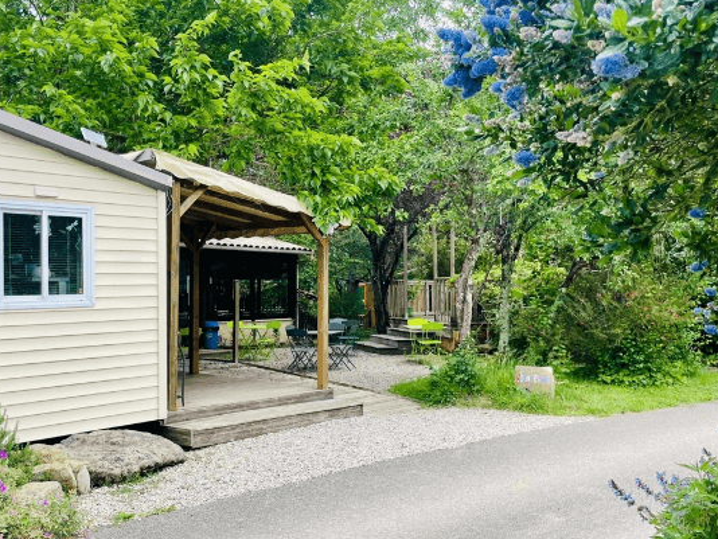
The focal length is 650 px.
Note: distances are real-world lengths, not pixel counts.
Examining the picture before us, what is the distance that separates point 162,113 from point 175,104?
1707 millimetres

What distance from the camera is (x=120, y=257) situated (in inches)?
306

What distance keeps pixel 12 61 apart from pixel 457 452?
878cm

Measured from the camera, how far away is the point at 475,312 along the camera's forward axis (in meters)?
19.4

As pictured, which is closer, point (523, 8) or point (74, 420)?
point (523, 8)

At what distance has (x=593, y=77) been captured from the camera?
220cm

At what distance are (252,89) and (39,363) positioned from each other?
17.4 feet

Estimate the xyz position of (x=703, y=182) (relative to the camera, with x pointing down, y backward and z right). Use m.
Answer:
(-0.32, -2.42, 1.26)

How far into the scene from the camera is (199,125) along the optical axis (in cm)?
1095

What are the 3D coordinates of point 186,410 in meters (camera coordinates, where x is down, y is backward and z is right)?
(1.82, -8.34, -2.23)

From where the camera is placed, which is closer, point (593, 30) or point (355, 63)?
point (593, 30)

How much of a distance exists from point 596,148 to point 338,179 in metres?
7.91

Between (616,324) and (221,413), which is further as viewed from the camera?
(616,324)

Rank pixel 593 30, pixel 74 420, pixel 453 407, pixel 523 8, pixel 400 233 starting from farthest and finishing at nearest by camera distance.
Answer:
1. pixel 400 233
2. pixel 453 407
3. pixel 74 420
4. pixel 523 8
5. pixel 593 30

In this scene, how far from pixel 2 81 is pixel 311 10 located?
663 cm

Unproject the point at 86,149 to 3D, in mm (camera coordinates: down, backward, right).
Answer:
(-1358, -7325, -3092)

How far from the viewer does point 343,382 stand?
12.5m

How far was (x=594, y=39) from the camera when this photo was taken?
2.05 metres

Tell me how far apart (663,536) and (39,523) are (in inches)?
172

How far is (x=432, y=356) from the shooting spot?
1613 cm

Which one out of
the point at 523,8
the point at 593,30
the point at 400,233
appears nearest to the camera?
the point at 593,30

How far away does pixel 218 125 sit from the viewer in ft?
35.8

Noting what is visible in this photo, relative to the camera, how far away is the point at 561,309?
13151 millimetres
